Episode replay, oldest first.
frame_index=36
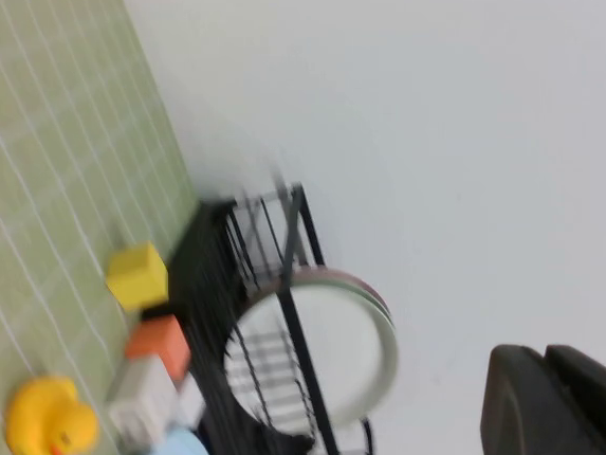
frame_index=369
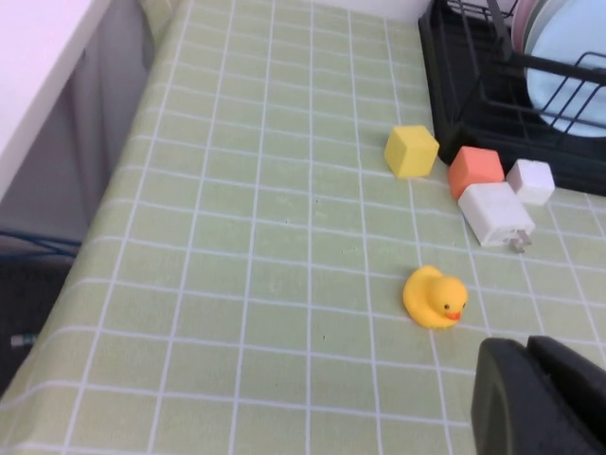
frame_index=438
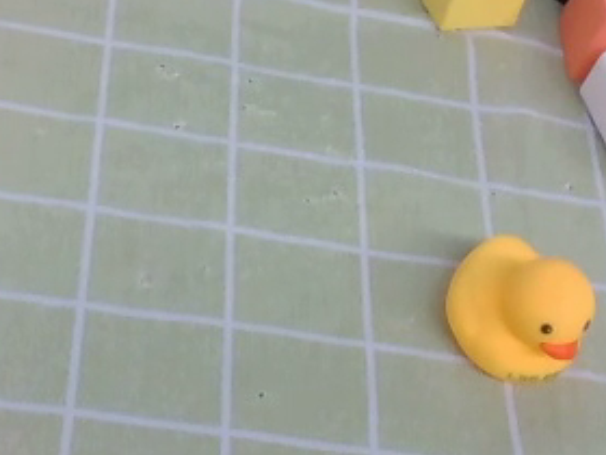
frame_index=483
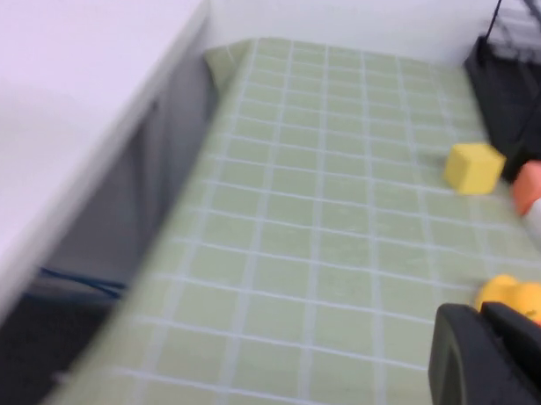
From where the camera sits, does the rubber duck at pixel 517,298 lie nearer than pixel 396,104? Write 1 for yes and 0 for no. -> 1
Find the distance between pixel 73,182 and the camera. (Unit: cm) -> About 42.1 cm.
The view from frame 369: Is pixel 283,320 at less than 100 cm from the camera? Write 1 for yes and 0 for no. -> 1
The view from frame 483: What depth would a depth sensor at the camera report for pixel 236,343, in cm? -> It's roughly 34.3 cm from the lens.
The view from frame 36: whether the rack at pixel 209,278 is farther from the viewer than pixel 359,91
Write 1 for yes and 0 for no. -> 0
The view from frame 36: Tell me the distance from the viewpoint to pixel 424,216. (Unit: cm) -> Roughly 83.2 cm from the viewpoint.
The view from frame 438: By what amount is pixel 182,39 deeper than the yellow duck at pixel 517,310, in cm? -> Depth difference is 7.9 cm.
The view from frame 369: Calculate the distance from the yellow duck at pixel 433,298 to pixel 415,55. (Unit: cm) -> 39.0 cm or so.
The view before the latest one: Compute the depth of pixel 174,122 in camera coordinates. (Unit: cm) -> Maybe 46.9 cm.
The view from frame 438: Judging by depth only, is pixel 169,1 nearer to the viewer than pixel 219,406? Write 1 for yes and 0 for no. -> 0
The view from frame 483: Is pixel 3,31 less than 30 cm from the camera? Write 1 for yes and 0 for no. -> 0
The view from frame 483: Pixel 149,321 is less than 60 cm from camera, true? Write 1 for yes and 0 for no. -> 1
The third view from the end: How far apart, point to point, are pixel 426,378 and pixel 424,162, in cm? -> Roughly 21.8 cm.
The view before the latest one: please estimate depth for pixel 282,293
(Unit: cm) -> Roughly 43.3 cm.
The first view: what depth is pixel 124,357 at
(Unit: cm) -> Its depth is about 49.0 cm.
